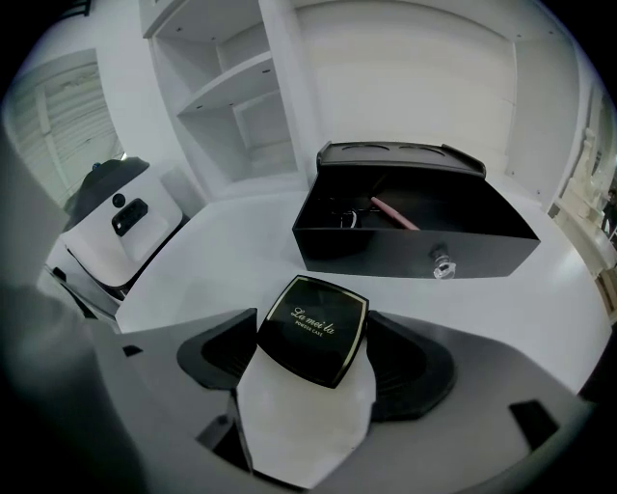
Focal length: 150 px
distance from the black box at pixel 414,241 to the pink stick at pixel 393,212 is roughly 91 millimetres
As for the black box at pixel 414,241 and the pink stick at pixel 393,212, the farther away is the pink stick.
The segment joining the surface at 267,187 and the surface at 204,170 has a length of 192 millimetres.
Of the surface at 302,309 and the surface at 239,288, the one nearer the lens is the surface at 302,309.
